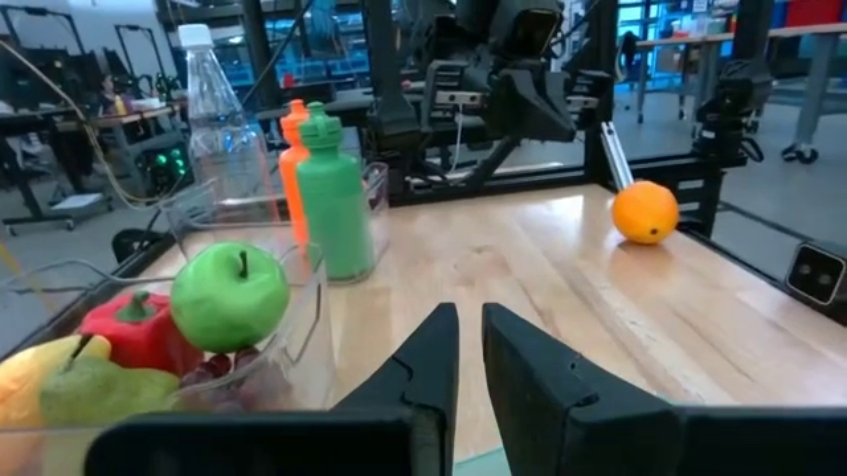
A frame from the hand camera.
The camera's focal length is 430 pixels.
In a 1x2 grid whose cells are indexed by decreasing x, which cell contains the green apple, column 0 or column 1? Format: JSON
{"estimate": "column 1"}
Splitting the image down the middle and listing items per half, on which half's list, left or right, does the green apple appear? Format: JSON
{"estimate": "left"}
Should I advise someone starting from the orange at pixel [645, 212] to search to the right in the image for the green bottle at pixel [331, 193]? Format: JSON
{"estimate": "no"}
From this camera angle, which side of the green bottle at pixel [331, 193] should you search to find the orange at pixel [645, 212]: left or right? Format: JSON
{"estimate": "right"}
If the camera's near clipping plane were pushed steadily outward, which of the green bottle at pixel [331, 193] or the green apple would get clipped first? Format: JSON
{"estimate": "the green apple"}
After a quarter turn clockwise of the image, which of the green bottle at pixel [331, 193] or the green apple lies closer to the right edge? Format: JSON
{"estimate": "the green bottle"}
